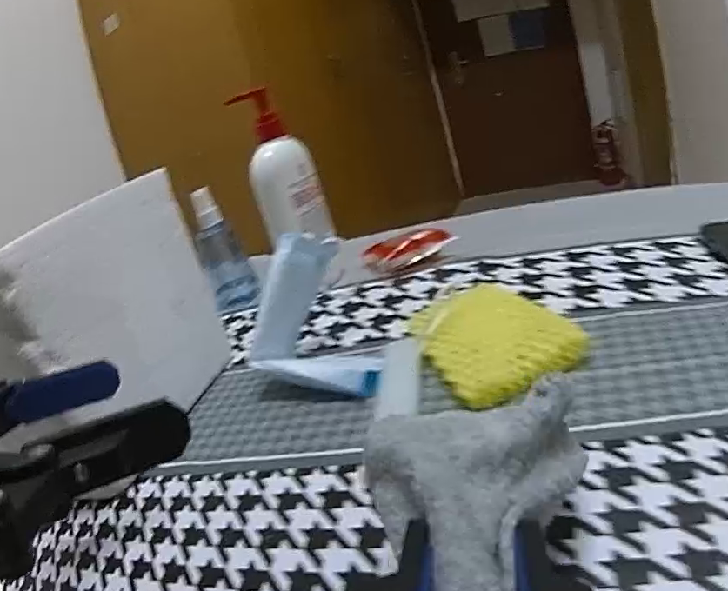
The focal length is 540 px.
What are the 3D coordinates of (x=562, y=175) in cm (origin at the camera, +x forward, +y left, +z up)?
(369.3, -141.3, 92.7)

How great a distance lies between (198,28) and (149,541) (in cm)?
158.9

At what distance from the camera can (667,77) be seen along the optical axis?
65.56 inches

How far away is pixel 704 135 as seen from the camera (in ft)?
4.504

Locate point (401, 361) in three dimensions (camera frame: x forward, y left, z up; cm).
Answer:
(29.0, -2.0, -3.6)

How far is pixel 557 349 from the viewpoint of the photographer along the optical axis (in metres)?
0.252

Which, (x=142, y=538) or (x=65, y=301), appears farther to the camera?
(x=65, y=301)

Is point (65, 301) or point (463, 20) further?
point (463, 20)

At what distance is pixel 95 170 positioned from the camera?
1602mm

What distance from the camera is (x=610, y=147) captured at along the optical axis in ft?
10.954

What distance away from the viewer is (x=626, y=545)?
0.148 meters

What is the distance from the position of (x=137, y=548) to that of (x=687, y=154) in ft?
6.436

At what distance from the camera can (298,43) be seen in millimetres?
1785

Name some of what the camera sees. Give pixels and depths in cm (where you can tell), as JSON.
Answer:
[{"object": "small spray bottle", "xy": [219, 250], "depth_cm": 54.1}, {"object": "grey fluffy cloth", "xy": [471, 502]}]

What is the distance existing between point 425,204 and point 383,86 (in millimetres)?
764

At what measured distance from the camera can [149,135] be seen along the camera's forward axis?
1.645 m

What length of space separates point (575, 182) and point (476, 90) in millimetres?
992

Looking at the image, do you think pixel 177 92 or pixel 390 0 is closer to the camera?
pixel 177 92
